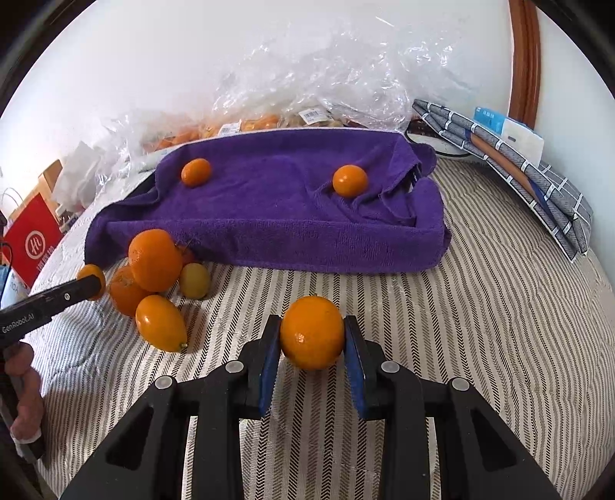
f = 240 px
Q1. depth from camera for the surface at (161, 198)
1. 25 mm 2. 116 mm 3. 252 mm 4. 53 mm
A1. 3.

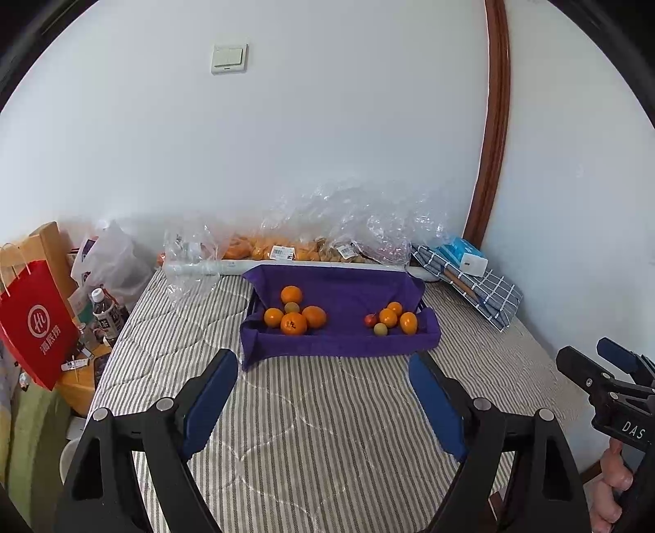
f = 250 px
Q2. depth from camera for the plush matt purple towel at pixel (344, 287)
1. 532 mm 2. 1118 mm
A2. 1.

